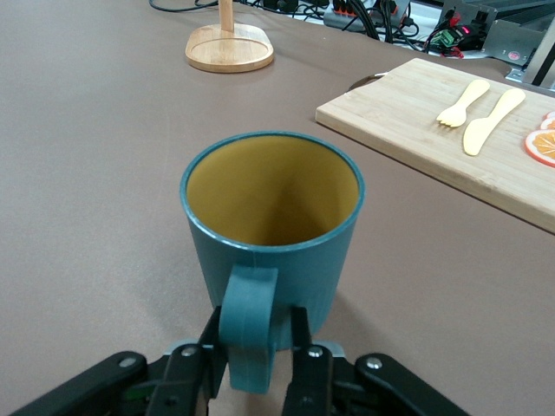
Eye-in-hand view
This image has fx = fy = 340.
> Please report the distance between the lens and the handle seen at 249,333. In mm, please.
121 mm
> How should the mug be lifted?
Grip its handle firmly and keep it upright while lifting slowly.
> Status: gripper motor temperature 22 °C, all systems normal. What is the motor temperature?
22 °C
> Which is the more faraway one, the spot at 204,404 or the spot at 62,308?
the spot at 62,308
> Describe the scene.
A blue mug with a yellow interior stands on a brownish-grey table, with black gripper fingers on either side of its handle. To the right, a wooden board holds a small wooden fork and knife and what look like citrus slices. A round wooden base with a post stands at the back, near a tangle of cables and some electronic equipment.
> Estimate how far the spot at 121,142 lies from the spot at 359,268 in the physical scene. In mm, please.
271 mm
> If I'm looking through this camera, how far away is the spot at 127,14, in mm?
704 mm
